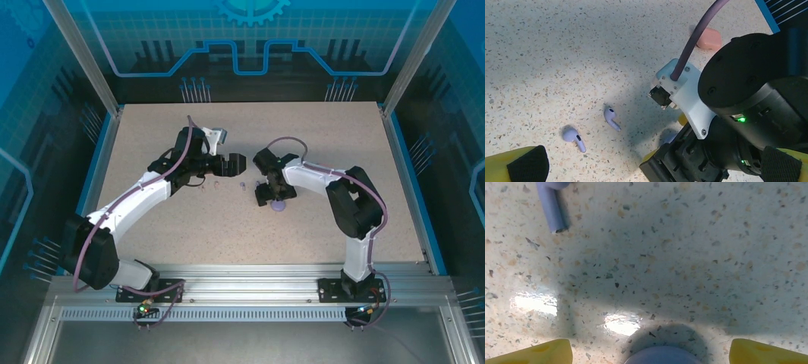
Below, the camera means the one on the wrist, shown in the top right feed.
Straight-line range from the fingertips to the pinkish case near (708,38): 364 mm.
